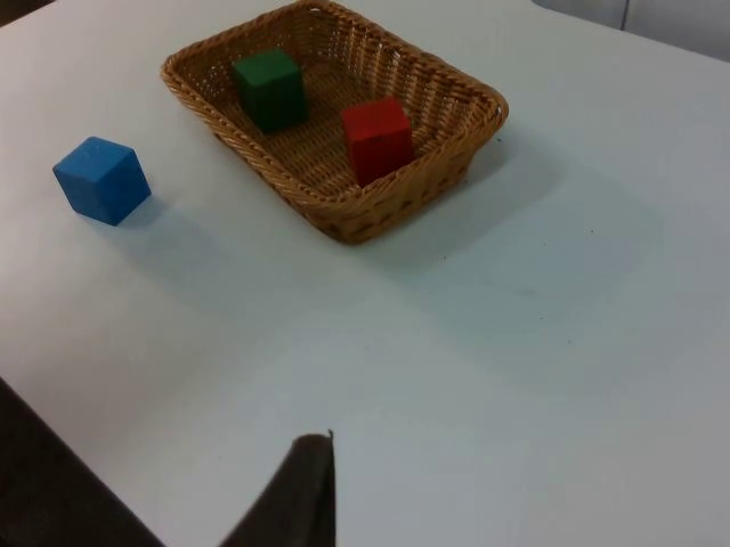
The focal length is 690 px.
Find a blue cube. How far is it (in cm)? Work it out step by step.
Pixel: (103, 179)
Edge pixels: (71, 207), (135, 154)
Size in the image = sqrt((135 - 71)**2 + (207 - 154)**2) = 83 px
True size ~ 7.5 cm
Distance = focal length * true size / size in the image = 690 * 7.5 / 83 = 62.3 cm
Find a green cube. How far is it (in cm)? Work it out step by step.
Pixel: (269, 84)
Edge pixels: (261, 52), (282, 128)
Size in the image = sqrt((282 - 261)**2 + (128 - 52)**2) = 79 px
True size ~ 7.1 cm
Distance = focal length * true size / size in the image = 690 * 7.1 / 79 = 62.0 cm
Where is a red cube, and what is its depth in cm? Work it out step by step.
Pixel: (376, 125)
Edge pixels: (348, 148), (411, 134)
Size in the image = sqrt((411 - 348)**2 + (148 - 134)**2) = 65 px
True size ~ 5.2 cm
Distance = focal length * true size / size in the image = 690 * 5.2 / 65 = 55.2 cm
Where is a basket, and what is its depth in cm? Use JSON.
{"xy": [354, 63], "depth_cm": 69.0}
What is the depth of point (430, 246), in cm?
55.6
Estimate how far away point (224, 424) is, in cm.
46.1
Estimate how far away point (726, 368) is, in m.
0.46
